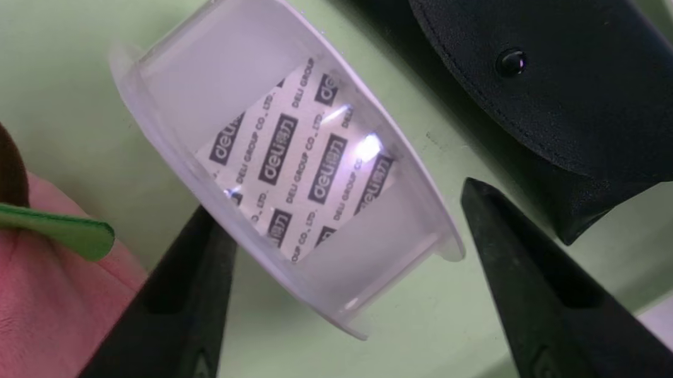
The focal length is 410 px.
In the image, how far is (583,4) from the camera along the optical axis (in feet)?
0.46

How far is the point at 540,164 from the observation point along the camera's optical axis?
163 mm

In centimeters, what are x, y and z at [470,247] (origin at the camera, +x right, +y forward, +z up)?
(6.0, 18.5, -2.6)

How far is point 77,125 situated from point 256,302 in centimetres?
10.9

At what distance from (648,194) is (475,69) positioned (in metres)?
0.11

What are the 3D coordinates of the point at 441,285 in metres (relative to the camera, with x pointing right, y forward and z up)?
(0.047, 0.185, -0.044)

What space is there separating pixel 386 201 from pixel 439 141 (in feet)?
0.34

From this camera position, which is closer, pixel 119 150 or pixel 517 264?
pixel 517 264

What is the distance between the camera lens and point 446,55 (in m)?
0.15

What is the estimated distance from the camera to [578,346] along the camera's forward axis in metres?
0.07

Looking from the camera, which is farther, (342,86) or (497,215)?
(497,215)

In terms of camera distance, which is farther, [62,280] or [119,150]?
[119,150]

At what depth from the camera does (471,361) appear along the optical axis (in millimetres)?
188

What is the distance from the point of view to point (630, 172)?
155mm

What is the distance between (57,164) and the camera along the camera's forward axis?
0.555 feet

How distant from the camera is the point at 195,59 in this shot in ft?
0.28

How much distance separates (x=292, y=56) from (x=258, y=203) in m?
0.03
